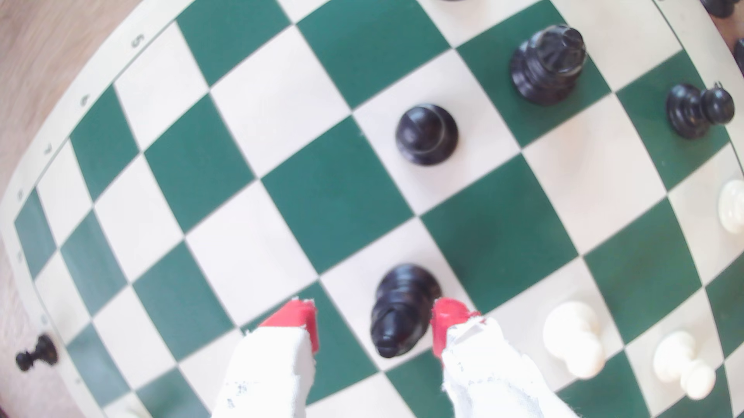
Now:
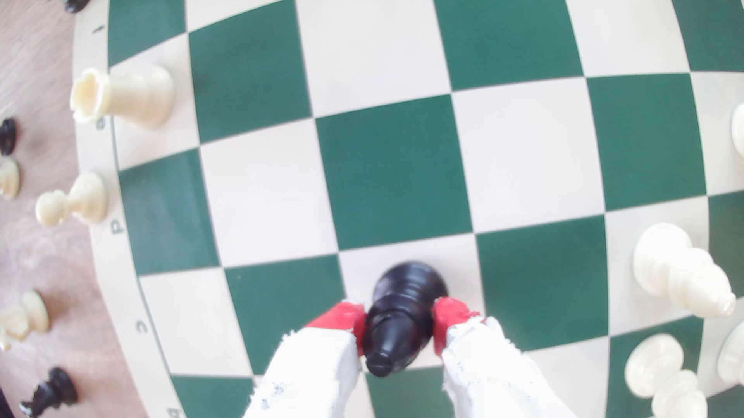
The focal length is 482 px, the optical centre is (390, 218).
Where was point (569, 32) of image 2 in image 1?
[355, 342]
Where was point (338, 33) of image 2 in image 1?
[214, 386]
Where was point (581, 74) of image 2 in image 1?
[377, 370]
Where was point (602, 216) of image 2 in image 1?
out of view
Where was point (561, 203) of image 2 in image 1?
out of view
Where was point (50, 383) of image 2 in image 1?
out of view
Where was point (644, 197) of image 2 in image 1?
out of view
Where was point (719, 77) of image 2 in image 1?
[517, 301]
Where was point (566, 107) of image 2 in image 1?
[375, 396]
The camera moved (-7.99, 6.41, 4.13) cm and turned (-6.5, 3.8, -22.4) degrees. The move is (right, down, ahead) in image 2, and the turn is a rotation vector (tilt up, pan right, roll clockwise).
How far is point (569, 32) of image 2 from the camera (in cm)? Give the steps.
Match in image 1: (355, 342)
Lens distortion: too large to triangulate
Estimated depth ~ 11.1 cm
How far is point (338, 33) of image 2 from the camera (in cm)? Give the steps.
Match in image 1: (214, 386)
Lens distortion: too large to triangulate
Estimated depth ~ 12.0 cm
